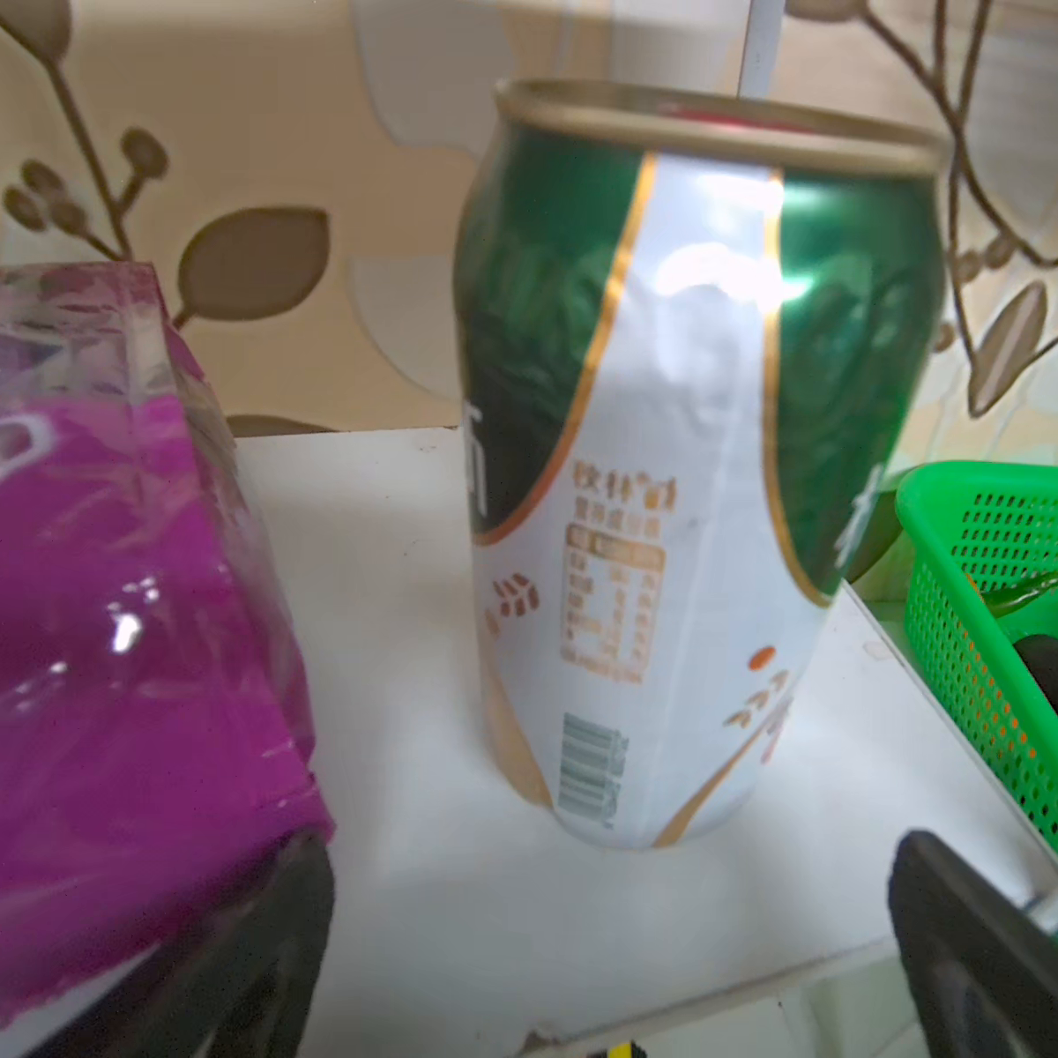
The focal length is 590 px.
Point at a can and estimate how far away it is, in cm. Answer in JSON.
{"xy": [700, 277], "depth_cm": 6.0}
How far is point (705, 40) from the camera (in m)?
0.249
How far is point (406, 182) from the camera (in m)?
0.268
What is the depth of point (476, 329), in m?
0.069
